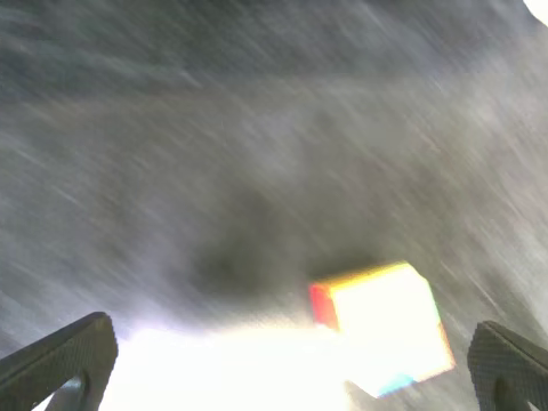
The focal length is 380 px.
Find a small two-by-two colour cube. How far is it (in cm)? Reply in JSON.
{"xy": [375, 304], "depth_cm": 22.2}
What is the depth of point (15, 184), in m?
0.23
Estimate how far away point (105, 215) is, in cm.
23.5
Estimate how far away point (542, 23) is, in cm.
33.7
